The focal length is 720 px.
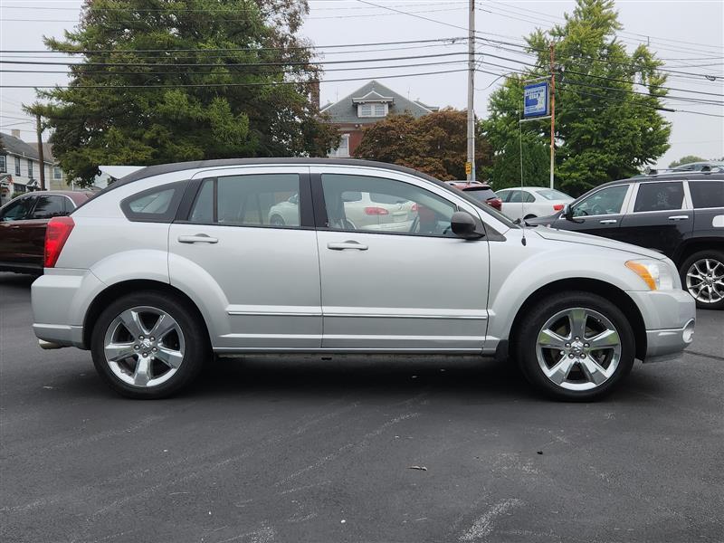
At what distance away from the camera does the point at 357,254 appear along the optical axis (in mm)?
5230

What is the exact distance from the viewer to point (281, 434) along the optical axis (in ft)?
15.1

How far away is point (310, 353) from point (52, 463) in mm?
1924

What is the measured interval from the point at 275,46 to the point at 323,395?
41699 mm

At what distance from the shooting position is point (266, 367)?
21.5ft

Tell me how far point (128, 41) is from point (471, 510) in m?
39.8

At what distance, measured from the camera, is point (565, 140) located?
51.2 m

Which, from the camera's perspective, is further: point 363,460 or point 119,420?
point 119,420

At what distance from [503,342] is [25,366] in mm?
4497

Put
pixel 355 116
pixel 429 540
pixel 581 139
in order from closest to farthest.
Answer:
pixel 429 540, pixel 581 139, pixel 355 116

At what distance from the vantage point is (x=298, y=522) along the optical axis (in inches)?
130

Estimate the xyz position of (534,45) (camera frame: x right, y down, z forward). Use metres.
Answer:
(12.60, -16.50, 52.59)

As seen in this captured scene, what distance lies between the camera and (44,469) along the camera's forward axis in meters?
4.04

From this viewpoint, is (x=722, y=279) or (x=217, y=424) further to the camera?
(x=722, y=279)

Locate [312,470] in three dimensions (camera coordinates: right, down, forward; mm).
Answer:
(-272, 1095, 3965)

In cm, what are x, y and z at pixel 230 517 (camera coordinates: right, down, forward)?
(-62, 115, 337)

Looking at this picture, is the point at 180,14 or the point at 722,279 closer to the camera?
the point at 722,279

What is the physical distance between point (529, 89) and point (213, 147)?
56.4 ft

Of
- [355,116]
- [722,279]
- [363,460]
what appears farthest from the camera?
[355,116]

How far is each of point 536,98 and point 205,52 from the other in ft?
57.1

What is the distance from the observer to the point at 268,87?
40.5 metres

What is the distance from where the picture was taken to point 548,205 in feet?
67.3

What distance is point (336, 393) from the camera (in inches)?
222
